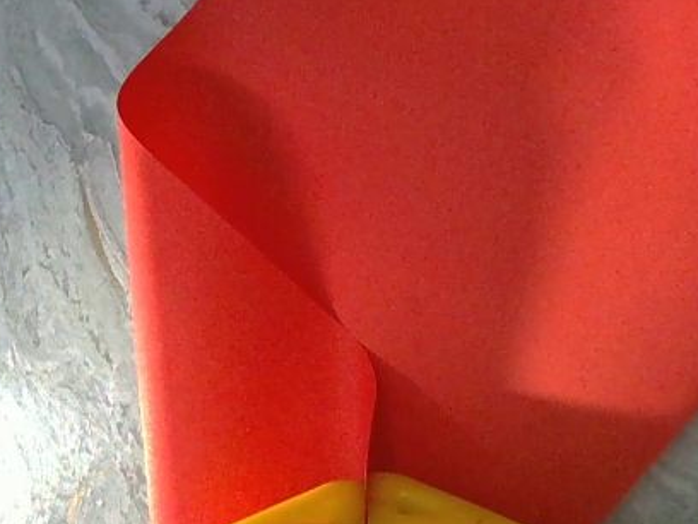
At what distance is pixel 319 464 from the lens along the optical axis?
0.10 metres

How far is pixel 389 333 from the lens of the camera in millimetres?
94

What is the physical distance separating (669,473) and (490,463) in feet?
0.07

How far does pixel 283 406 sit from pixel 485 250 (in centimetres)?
4.0

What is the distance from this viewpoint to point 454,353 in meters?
0.09

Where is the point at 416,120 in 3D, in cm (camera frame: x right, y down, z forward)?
(0.9, -1.9, 9.2)

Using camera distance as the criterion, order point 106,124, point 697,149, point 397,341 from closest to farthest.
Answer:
1. point 697,149
2. point 397,341
3. point 106,124

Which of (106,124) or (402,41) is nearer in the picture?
(402,41)

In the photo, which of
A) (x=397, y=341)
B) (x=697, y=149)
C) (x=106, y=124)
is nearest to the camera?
(x=697, y=149)

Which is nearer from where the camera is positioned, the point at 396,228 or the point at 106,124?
the point at 396,228

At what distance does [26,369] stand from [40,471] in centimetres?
2.2

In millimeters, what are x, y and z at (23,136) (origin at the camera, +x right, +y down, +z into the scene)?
(-72, -28, 147)

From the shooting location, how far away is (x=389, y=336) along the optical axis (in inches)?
3.68

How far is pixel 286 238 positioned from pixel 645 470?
0.192 feet

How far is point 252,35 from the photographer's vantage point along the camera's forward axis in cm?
10.8

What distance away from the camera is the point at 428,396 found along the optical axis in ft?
0.30

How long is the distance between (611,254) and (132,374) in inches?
3.53

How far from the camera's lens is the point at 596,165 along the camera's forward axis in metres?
0.08

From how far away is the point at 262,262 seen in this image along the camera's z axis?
0.347 feet

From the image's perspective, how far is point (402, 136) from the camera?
0.09 m

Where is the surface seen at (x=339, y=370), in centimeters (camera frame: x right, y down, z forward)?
(-0.1, 1.6, 9.8)

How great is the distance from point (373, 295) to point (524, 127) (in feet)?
0.10
